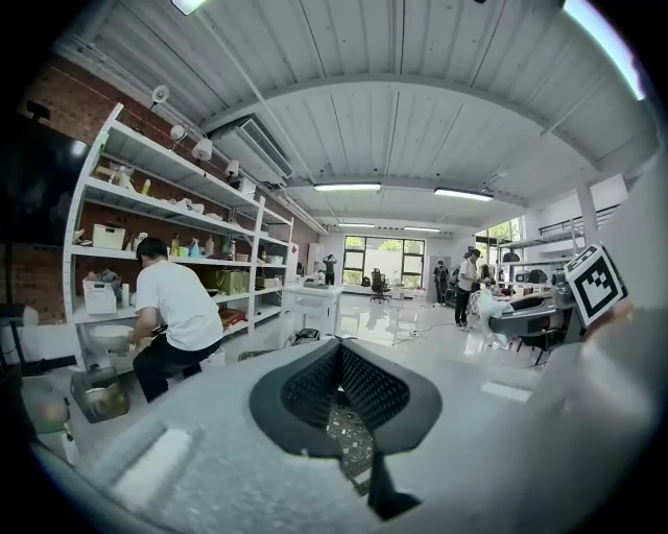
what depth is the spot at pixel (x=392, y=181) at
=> About 2.63 m
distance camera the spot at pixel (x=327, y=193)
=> About 3.71 m
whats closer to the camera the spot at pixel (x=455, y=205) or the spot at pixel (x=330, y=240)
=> The spot at pixel (x=455, y=205)
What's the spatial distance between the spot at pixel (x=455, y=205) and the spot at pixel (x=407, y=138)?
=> About 2.59 m
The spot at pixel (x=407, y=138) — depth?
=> About 1.70 m
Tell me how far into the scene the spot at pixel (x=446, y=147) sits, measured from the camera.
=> About 1.66 m
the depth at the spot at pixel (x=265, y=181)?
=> About 2.73 m
